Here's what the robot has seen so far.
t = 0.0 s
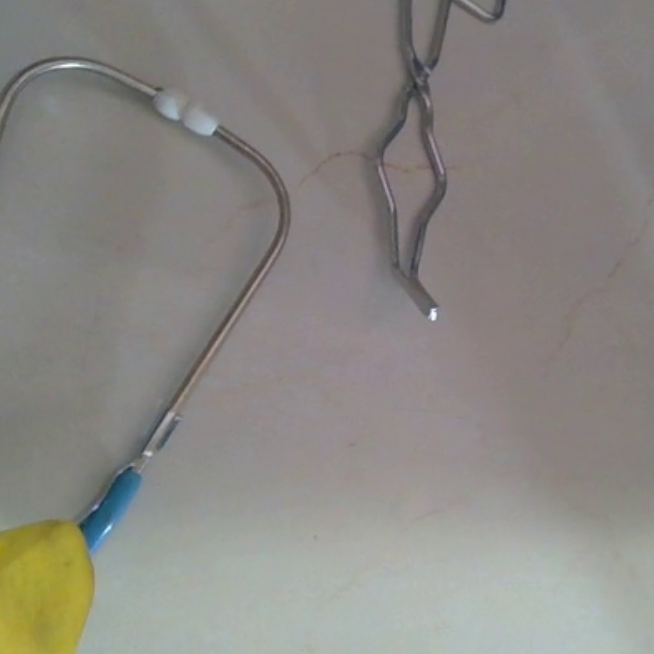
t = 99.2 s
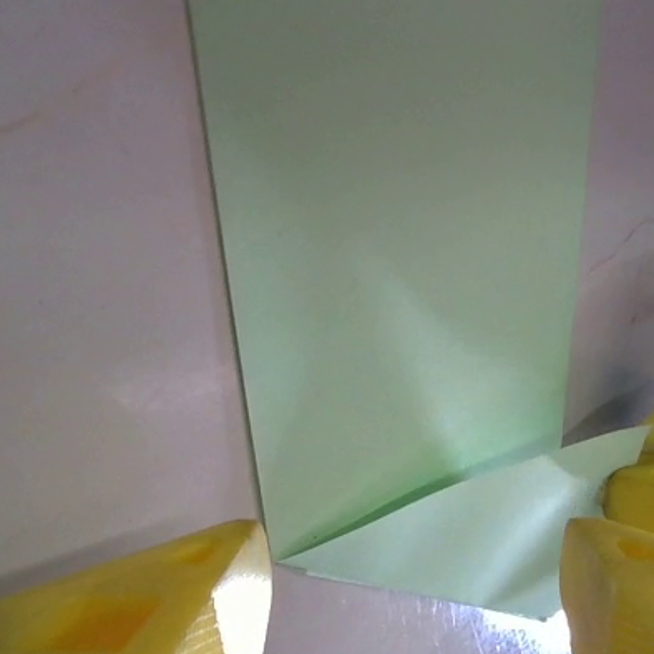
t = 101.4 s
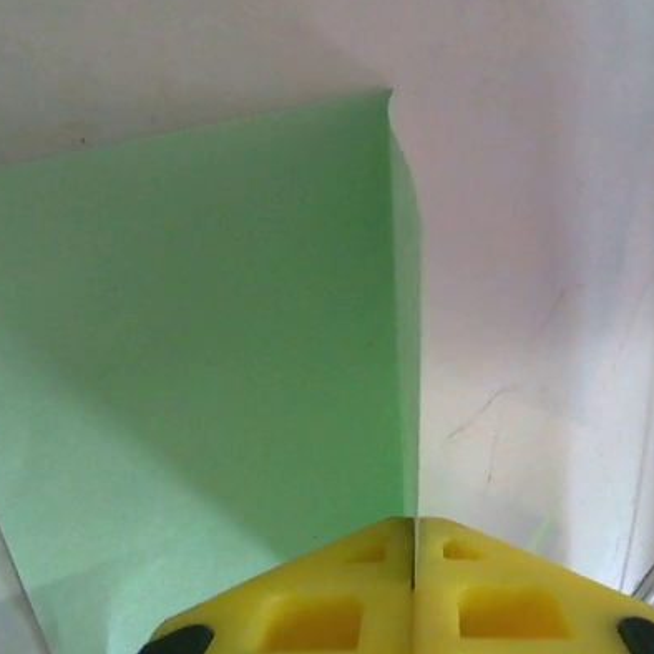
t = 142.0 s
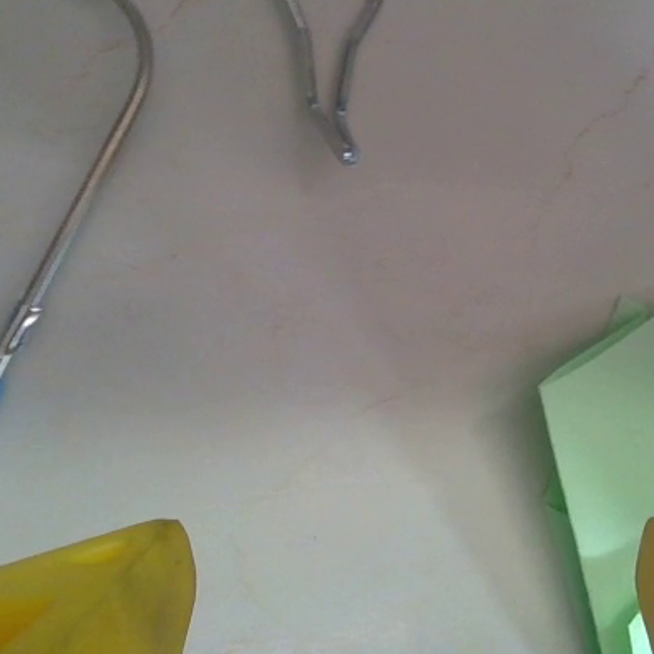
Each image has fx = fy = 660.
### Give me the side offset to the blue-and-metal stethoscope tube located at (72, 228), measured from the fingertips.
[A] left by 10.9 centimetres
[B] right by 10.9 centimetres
[A]

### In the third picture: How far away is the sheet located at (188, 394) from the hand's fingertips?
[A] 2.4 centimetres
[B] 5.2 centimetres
[B]

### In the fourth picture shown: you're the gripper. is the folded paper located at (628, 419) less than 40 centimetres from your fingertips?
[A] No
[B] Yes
[B]

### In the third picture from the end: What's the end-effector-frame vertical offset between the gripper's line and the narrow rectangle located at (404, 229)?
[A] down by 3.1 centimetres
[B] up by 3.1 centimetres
[B]

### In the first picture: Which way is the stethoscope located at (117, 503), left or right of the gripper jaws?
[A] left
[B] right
[A]

